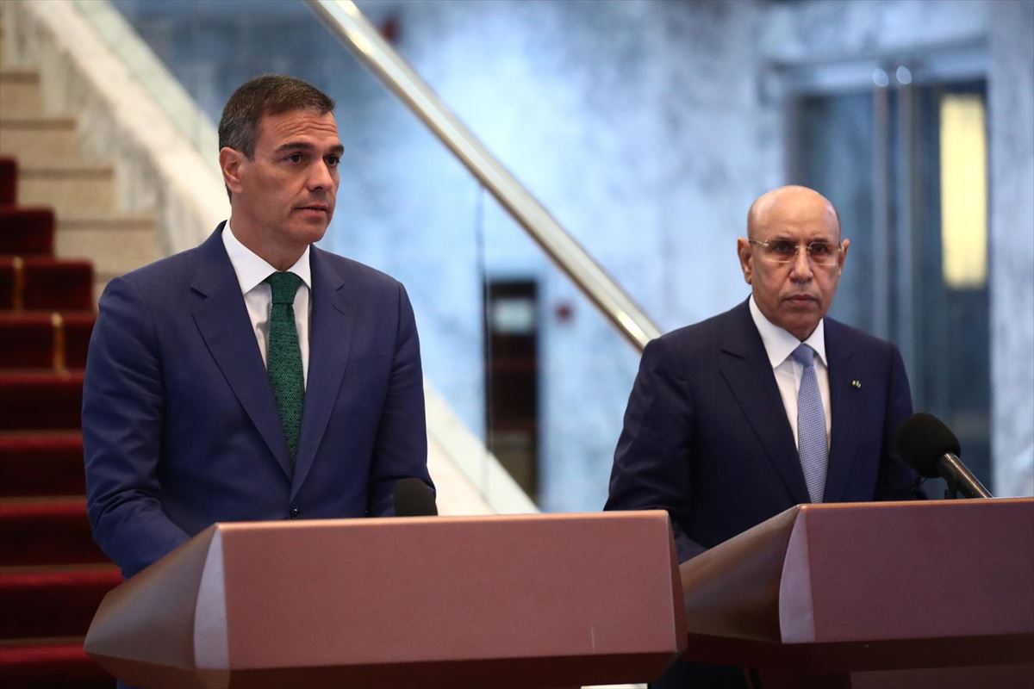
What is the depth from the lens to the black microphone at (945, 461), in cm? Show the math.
Opposite edges: (909, 416), (990, 498)
Actual size parallel to the image plane ≈ 15.9 cm
Apparent size = √((990 - 909)² + (498 - 416)²) = 115 px
Focal length ≈ 4200 px
Distance from the camera = focal length × actual size / apparent size = 4200 × 15.9 / 115 = 580.7 cm
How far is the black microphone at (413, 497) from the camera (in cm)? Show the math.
Opposite edges: (393, 497), (435, 497)
Actual size parallel to the image plane ≈ 5.5 cm
Apparent size = 435 - 393 = 42 px
Distance from the camera = focal length × actual size / apparent size = 4200 × 5.5 / 42 = 550.0 cm
